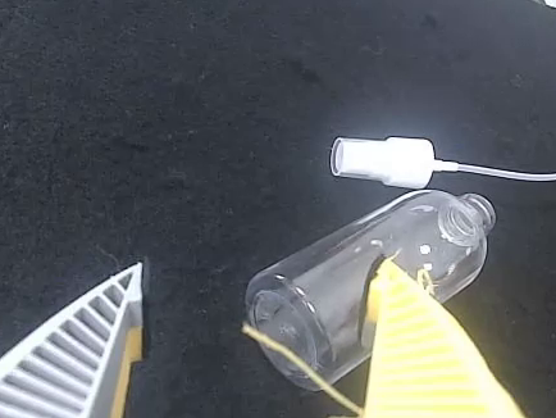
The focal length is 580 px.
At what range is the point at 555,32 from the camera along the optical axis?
0.411m

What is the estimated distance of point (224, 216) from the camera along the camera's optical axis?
0.235 meters

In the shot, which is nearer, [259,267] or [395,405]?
[395,405]

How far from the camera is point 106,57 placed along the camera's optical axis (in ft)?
0.872

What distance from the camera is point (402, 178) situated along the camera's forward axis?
26.0 centimetres

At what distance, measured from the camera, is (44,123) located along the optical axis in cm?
23.2

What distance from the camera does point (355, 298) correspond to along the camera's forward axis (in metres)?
0.187

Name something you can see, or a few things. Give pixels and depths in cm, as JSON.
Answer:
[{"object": "loose bottle", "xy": [331, 292], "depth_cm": 18.4}]

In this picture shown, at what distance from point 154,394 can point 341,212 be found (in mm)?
113

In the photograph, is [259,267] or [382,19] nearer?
[259,267]

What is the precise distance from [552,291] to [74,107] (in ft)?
0.728

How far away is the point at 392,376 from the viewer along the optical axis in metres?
0.105

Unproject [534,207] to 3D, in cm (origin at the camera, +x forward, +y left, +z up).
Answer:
(30.0, -12.4, 0.1)

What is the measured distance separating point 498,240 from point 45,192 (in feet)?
0.653

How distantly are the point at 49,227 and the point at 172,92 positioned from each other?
0.301ft

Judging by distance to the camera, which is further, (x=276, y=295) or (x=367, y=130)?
(x=367, y=130)

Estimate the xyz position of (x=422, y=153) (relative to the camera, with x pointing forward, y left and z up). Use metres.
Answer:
(0.259, -0.062, 0.024)

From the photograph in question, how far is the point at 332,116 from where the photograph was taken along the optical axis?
29.1cm
